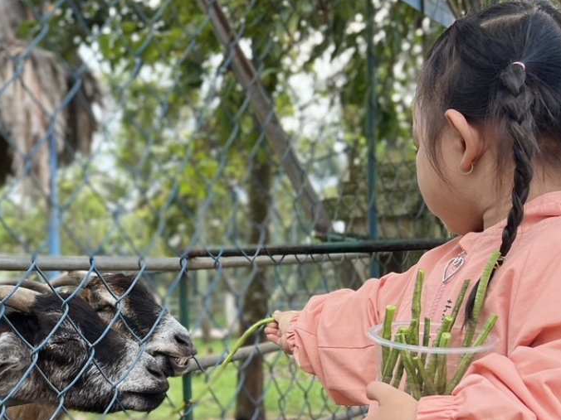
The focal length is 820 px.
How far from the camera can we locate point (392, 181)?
385cm

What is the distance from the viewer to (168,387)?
236 centimetres

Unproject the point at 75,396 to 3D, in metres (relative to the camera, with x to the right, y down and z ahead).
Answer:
(-0.59, 0.53, 2.29)

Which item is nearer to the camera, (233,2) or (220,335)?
(233,2)

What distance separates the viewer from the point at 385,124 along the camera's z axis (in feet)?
14.0

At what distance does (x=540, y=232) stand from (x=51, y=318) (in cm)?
139

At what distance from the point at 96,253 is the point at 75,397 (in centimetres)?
50

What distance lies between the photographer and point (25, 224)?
66.2 feet

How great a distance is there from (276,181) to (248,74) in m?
3.15

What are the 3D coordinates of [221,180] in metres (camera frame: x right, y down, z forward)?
(-0.58, -0.30, 8.08)

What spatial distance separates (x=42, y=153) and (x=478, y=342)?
1059 cm

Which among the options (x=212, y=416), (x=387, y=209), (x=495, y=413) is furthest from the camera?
(x=212, y=416)

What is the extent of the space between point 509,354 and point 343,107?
3632 millimetres

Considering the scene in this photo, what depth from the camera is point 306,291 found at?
4.01 m

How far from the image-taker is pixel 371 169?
3365mm

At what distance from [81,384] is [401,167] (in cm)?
203

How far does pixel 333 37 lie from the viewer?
4.20 metres

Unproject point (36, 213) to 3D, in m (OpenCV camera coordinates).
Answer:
(-6.25, 0.08, 20.57)

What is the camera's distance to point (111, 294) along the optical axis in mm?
2429

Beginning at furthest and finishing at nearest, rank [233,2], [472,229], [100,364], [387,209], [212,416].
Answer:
[212,416] → [233,2] → [387,209] → [100,364] → [472,229]

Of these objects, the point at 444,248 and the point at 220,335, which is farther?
the point at 220,335

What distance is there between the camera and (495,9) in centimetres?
157

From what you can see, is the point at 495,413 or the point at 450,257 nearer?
the point at 495,413
